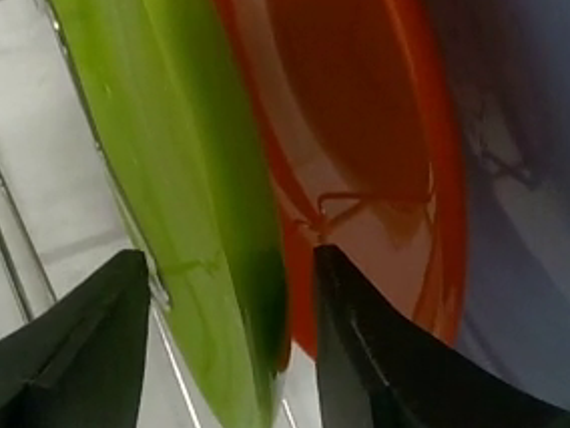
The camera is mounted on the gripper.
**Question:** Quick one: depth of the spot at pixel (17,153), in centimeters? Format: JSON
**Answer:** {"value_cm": 26.8}

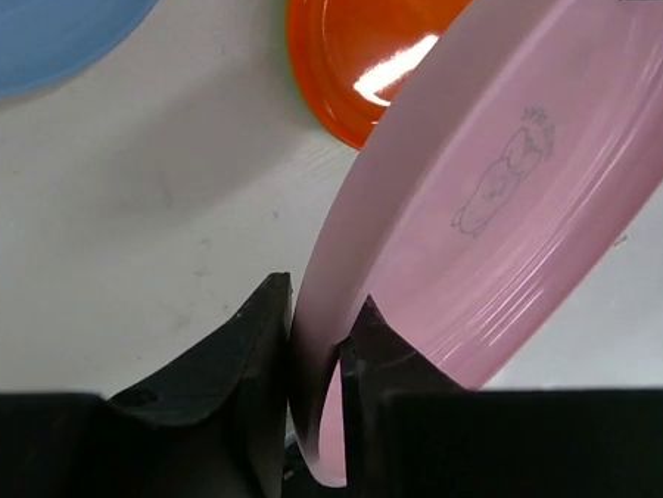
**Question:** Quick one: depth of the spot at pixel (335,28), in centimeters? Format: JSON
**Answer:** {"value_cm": 30.4}

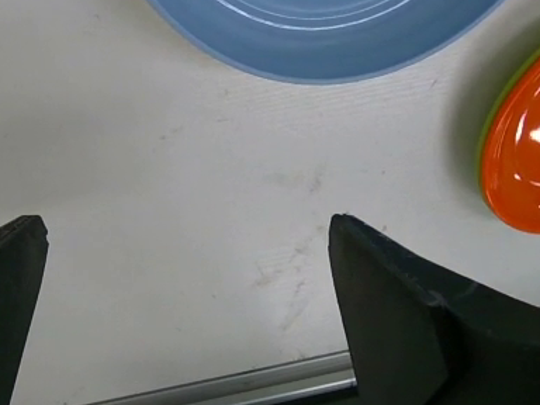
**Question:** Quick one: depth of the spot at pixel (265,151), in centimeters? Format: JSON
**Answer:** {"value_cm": 30.3}

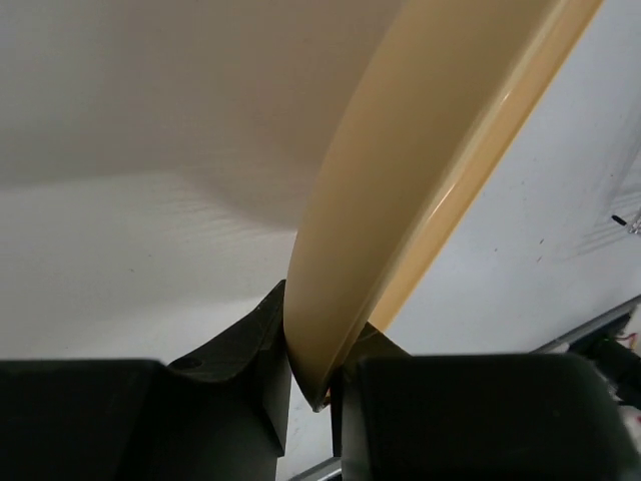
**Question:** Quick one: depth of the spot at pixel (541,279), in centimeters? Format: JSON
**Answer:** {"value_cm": 41.9}

